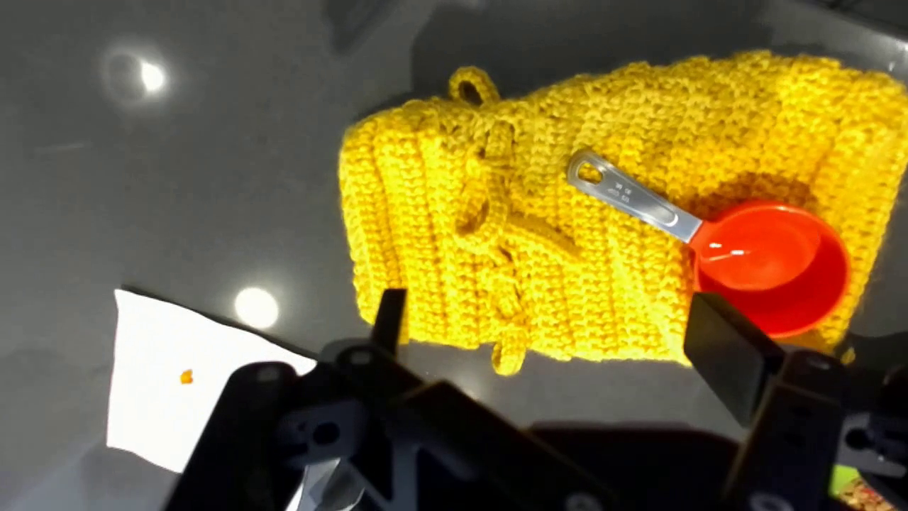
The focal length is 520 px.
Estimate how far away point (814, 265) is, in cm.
26.3
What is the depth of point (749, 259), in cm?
26.8
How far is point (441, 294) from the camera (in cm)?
31.0
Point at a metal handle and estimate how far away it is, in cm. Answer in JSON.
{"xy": [616, 190], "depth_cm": 26.5}
